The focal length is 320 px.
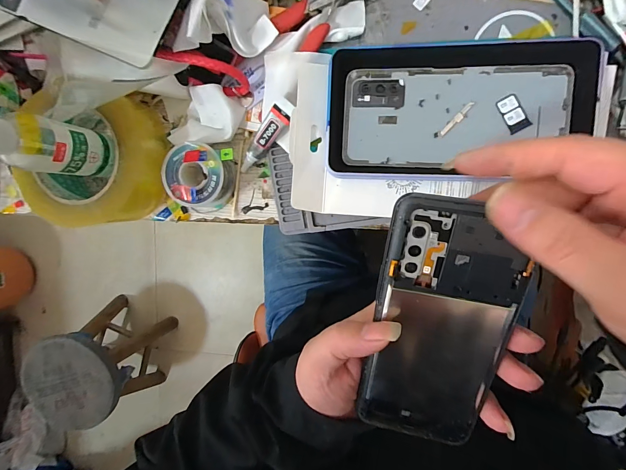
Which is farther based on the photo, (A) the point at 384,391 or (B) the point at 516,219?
(A) the point at 384,391

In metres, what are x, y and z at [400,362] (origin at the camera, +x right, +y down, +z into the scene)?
(0.054, 0.078, 0.200)

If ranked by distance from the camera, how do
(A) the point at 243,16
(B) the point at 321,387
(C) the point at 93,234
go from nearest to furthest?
(B) the point at 321,387
(A) the point at 243,16
(C) the point at 93,234

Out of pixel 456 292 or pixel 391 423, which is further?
pixel 391 423

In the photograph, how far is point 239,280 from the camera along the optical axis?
113.7cm

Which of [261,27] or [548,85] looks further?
[261,27]

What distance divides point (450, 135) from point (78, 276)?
143.9cm

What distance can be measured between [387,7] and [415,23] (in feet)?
0.09

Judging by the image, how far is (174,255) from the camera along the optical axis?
1135 mm

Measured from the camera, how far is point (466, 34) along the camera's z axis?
255 millimetres

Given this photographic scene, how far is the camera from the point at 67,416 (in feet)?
2.99

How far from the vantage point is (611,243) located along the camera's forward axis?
0.13 meters

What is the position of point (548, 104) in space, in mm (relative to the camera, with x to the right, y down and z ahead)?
(171, -95, 236)

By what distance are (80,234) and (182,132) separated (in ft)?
3.95

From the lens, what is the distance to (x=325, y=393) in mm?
204

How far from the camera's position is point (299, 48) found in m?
0.26

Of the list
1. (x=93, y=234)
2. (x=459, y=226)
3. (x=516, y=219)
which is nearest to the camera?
(x=516, y=219)

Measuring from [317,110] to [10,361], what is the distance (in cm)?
186.9

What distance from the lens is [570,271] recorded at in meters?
0.13

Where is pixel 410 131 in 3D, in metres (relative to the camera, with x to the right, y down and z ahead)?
(0.076, -0.080, 0.252)

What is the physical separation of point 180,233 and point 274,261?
68.1 cm

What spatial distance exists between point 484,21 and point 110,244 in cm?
134.7

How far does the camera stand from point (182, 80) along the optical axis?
0.27 metres
